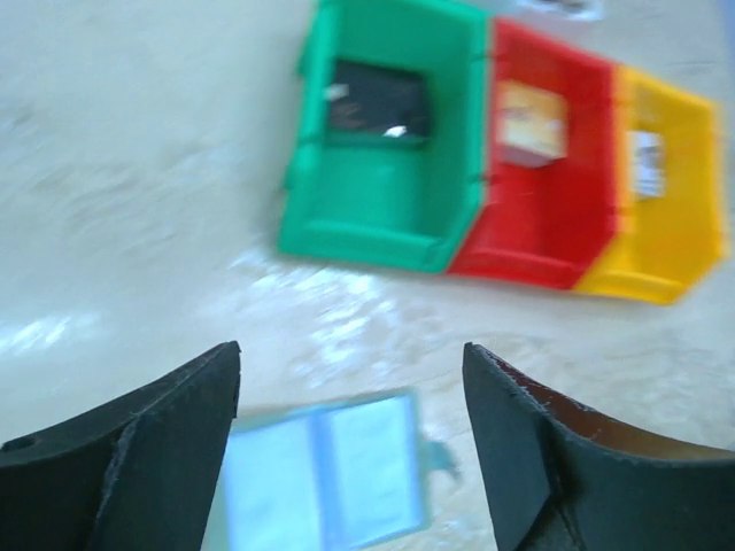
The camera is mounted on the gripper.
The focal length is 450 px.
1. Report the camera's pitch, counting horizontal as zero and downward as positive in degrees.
69
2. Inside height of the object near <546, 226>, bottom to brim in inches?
3.0
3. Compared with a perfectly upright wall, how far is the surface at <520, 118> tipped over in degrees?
90
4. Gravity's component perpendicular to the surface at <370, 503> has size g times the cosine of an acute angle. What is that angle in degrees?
2
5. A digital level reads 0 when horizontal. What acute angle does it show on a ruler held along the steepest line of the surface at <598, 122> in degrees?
85
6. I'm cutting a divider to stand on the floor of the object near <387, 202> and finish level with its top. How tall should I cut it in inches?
3.0
